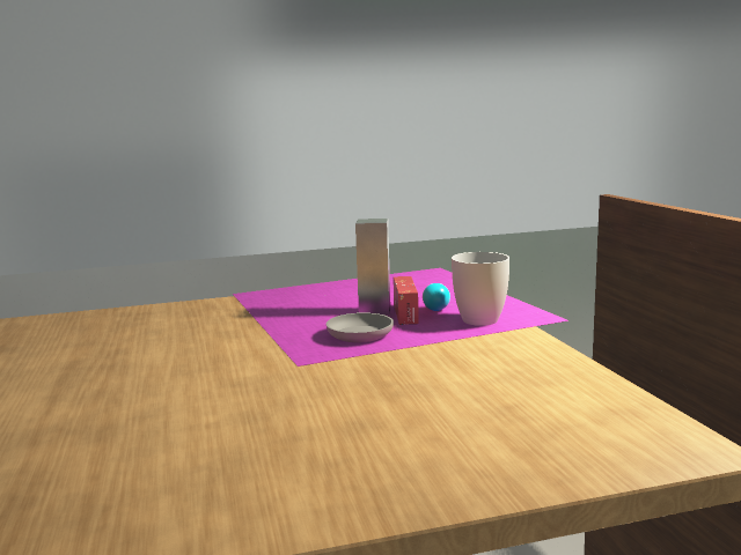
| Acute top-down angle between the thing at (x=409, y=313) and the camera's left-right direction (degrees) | 88° |
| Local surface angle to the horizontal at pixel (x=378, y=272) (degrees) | 90° |
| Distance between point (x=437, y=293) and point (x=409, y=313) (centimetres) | 6.9 centimeters |
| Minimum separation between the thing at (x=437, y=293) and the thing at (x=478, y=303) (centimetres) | 2.8 centimeters |
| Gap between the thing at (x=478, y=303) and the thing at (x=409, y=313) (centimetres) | 5.2 centimeters |
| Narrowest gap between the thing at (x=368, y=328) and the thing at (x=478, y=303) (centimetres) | 10.0 centimeters |
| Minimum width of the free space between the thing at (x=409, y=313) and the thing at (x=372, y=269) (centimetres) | 0.6 centimeters |
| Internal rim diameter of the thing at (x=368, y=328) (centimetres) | 8.8 centimeters |
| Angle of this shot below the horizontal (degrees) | 13° |
